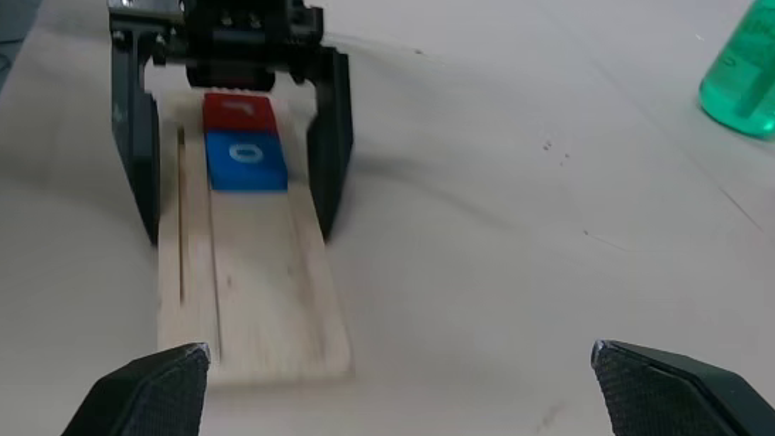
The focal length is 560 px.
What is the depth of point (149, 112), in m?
0.199
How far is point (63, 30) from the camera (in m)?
0.300
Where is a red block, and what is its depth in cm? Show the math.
Pixel: (228, 111)
Opposite edges: (203, 110), (272, 114)
Apparent size = √((272 - 203)² + (114 - 110)²) = 69 px
Physical size ≈ 3.0 cm
Distance from the camera = focal length × physical size / apparent size = 560 × 3.0 / 69 = 24.3 cm
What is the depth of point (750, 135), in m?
0.369
